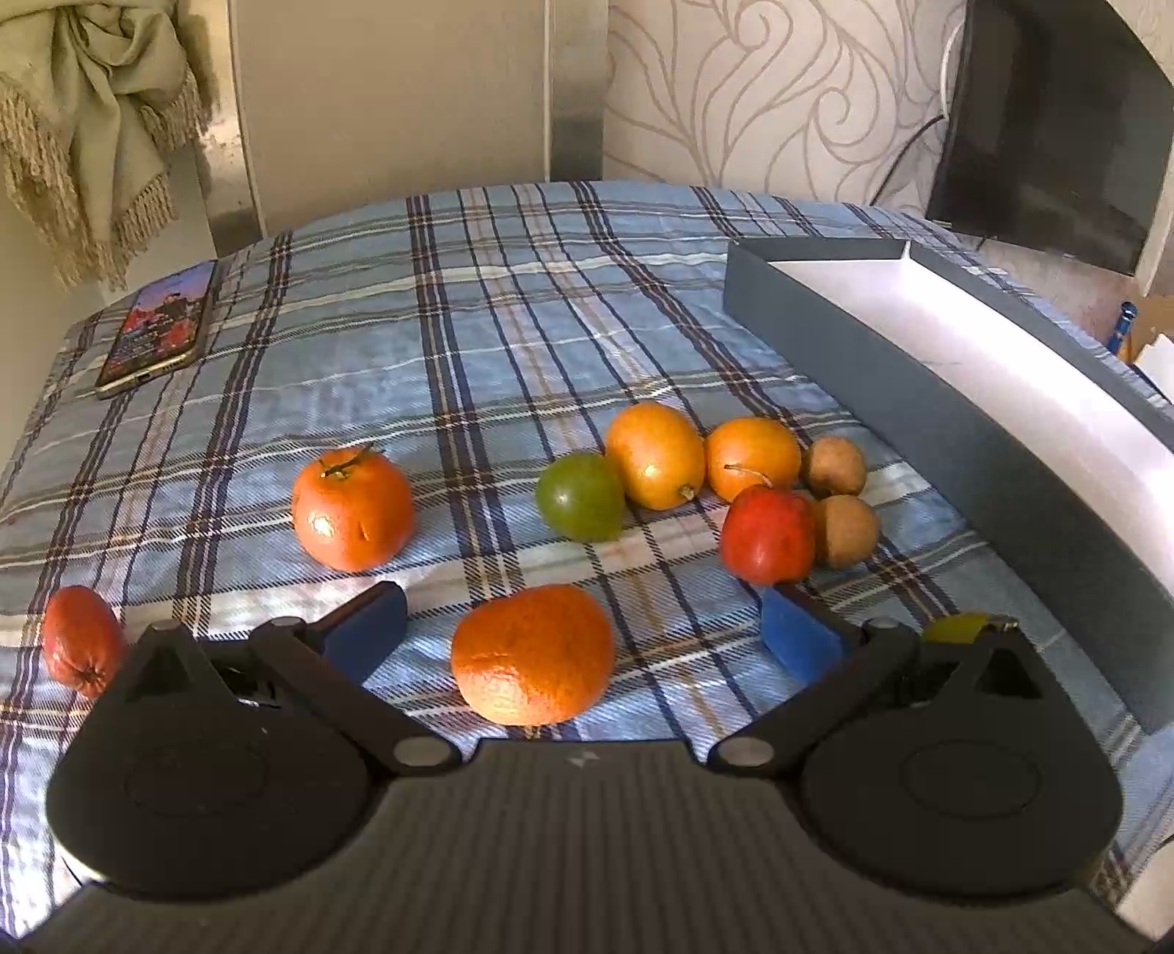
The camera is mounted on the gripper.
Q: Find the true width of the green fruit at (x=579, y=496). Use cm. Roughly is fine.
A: 3cm.
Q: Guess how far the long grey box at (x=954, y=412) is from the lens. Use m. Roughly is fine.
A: 0.17m.
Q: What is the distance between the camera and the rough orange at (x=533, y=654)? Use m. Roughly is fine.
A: 0.11m.
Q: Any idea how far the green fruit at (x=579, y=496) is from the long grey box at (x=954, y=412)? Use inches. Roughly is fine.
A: 6in.
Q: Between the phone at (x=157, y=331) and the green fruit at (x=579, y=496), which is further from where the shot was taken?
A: The phone.
